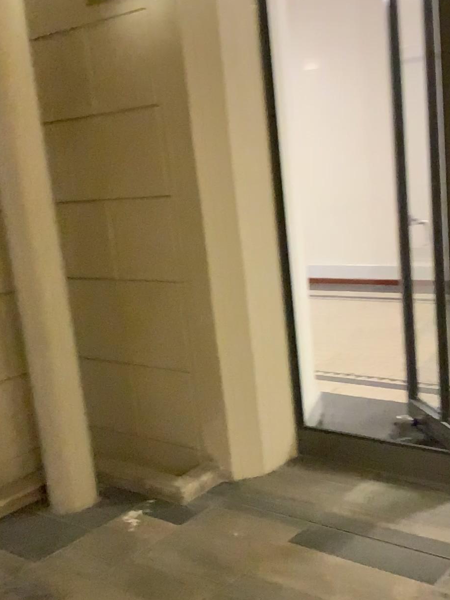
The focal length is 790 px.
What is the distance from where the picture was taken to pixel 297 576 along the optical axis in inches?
107

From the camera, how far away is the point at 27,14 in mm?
3785

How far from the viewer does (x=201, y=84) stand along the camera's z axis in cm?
329

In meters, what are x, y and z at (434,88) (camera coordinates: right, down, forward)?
(0.81, -0.81, 3.06)

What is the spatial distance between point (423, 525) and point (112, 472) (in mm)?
1592

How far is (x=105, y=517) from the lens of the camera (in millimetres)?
3344

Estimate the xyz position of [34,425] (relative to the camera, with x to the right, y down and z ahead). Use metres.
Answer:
(-0.91, 0.60, 3.77)

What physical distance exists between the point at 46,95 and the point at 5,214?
813mm

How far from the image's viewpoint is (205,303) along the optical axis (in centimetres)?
345

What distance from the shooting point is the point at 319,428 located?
148 inches

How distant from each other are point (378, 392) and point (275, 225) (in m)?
1.53

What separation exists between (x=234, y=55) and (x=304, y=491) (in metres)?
1.89

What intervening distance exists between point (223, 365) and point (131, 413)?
70 cm

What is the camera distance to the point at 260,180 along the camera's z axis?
3529mm

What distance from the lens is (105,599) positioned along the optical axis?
8.84 ft

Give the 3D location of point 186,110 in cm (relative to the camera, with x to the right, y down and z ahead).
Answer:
(-16, -79, 329)

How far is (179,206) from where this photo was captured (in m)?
3.42
